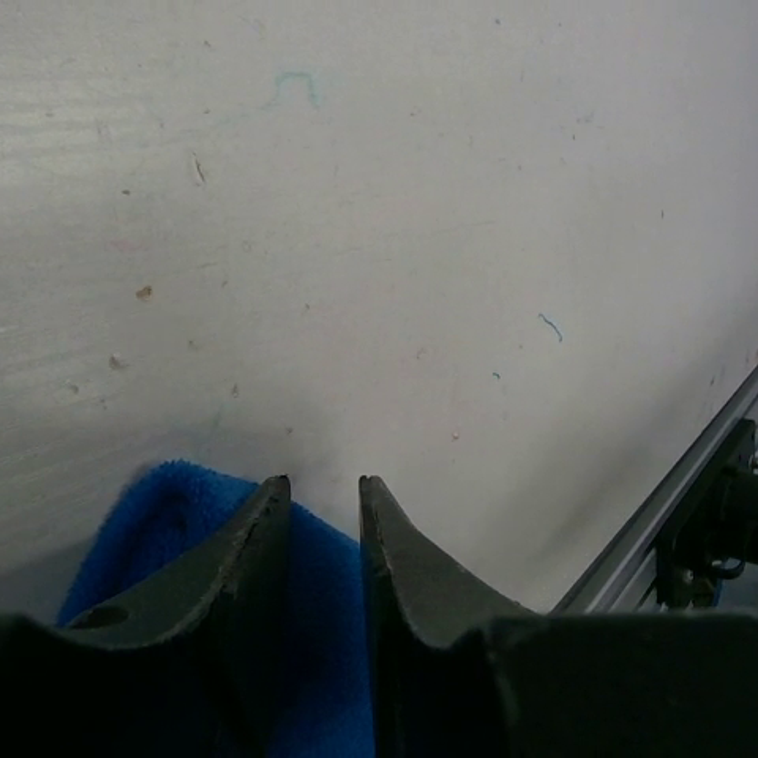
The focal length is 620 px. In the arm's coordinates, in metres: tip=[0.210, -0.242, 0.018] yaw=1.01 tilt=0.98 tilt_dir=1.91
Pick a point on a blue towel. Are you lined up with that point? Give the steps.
Blue towel: at (324, 719)
Going straight down, the gripper lands at: (284, 472)
Gap right in the picture ≈ -0.015 m, ignoring height (the point only appears right of the landing spot because of the viewpoint)
Gap up in the picture ≈ -0.045 m
Picture right, in the arm's axes = (cos(yaw), sin(yaw)) = (cos(1.01), sin(1.01)) = (0.532, 0.847)
Picture up, in the arm's axes = (-sin(yaw), cos(yaw)) = (-0.847, 0.532)
Move = gap right * picture right + gap up * picture up = -0.015 * (0.532, 0.847) + (-0.045) * (-0.847, 0.532) = (0.030, -0.037) m
Goal = tip + move = (0.210, -0.242) + (0.030, -0.037) = (0.240, -0.279) m
Distance to move = sqrt(0.030^2 + (-0.037)^2) = 0.048 m
Lined up (within 0.02 m)? 0.048 >= 0.02, so no
